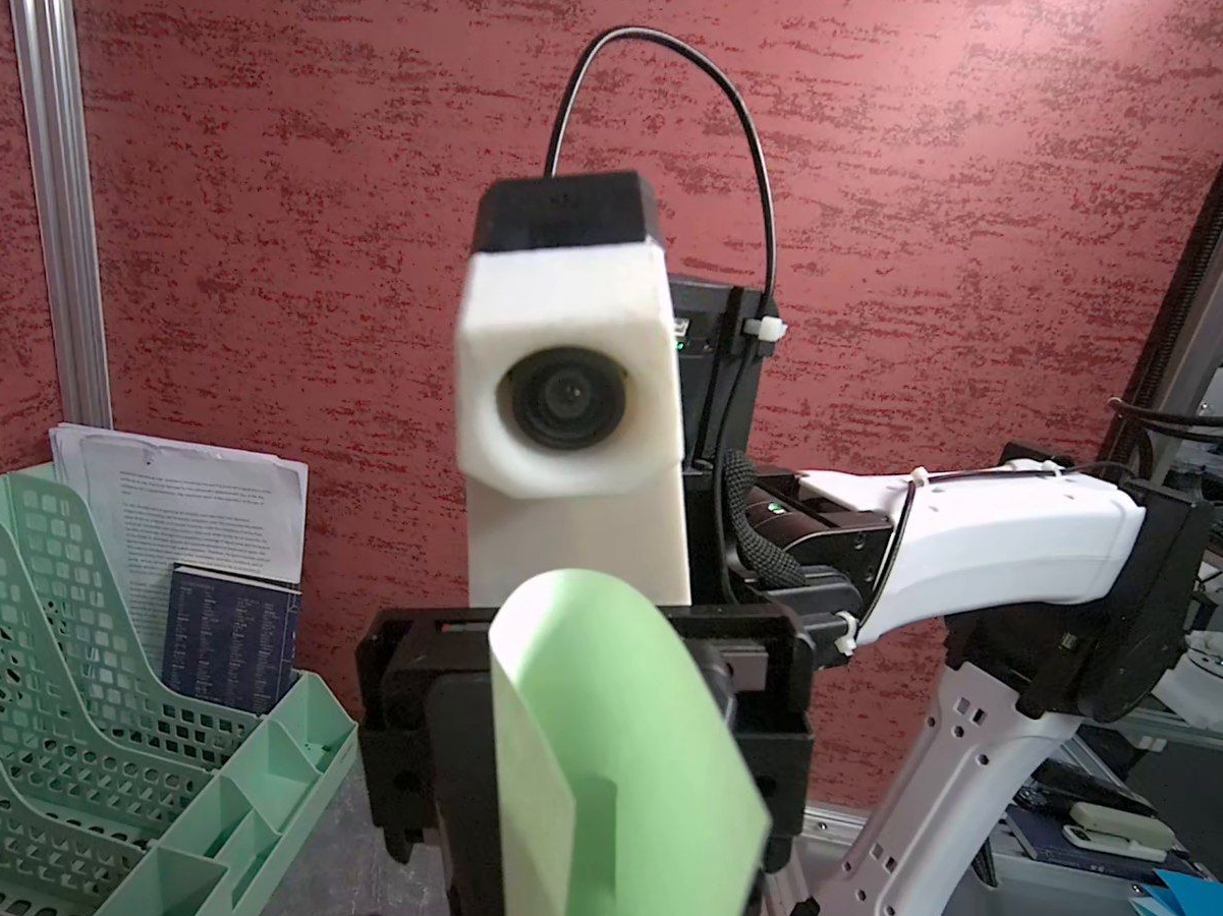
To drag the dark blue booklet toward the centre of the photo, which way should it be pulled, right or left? right
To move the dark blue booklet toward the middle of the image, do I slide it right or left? right
